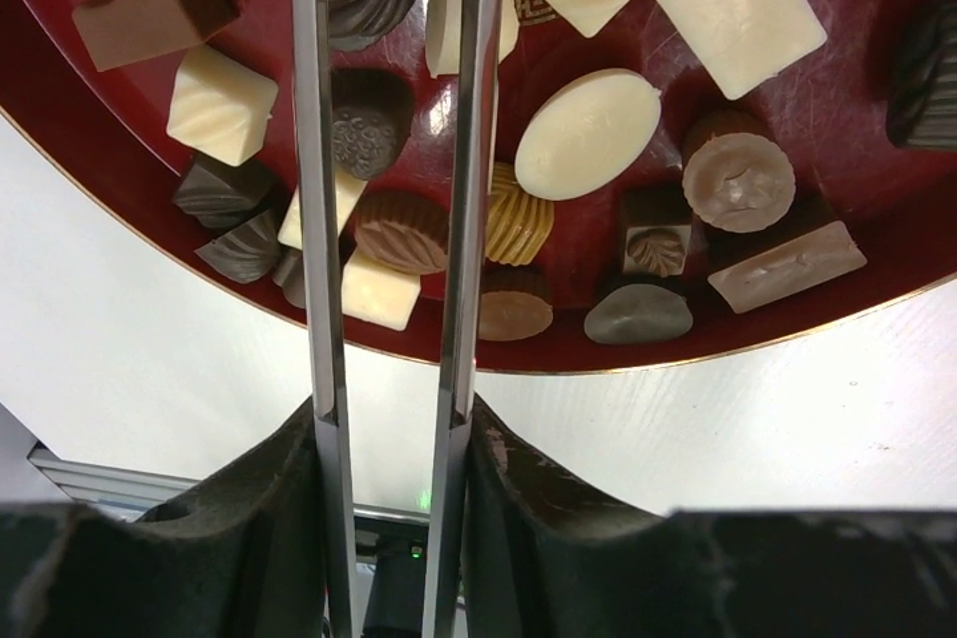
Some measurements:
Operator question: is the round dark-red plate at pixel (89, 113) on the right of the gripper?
No.
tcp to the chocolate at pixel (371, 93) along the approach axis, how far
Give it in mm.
66 millimetres more.
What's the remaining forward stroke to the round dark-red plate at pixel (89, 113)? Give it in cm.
Close to 8.7 centimetres.
